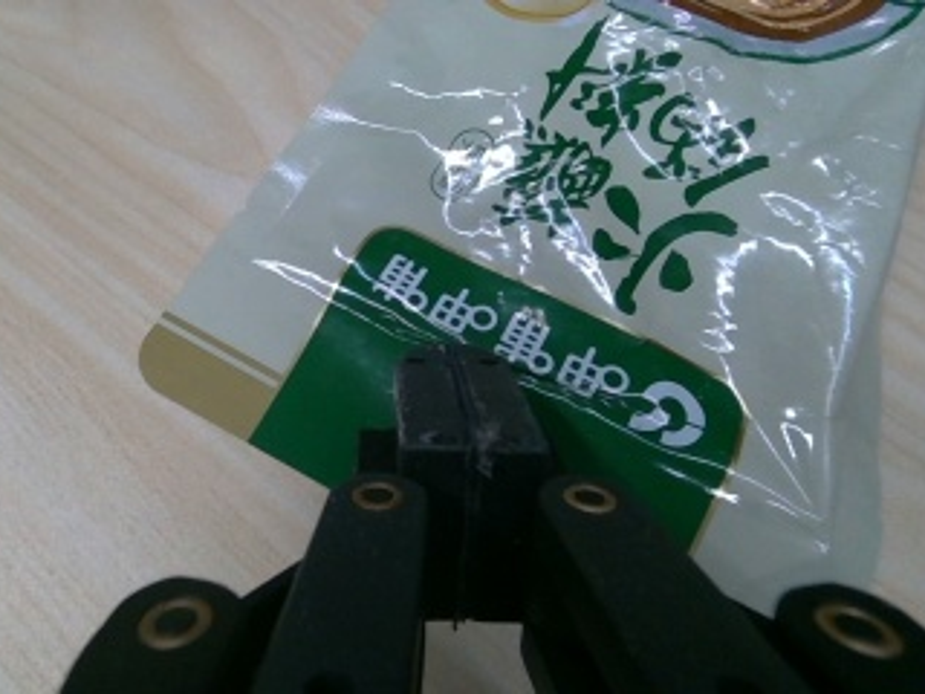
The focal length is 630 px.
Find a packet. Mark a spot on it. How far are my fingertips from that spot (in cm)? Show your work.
Where the fingertips would meet: at (433, 383), depth ≈ 11.2 cm
Packet: at (585, 183), depth ≈ 13.3 cm
Ahead = object depth - fingertip depth = 13.3 - 11.2 = 2.1 cm
Right of the fingertips ≈ 3.4 cm
Down from the fingertips ≈ -4.1 cm
Distance = √(ahead² + right² + down²) = √(2.1² + 3.4² + (-4.1)²) = 5.7 cm
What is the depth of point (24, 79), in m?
0.141
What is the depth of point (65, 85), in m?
0.140
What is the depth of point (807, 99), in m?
0.140
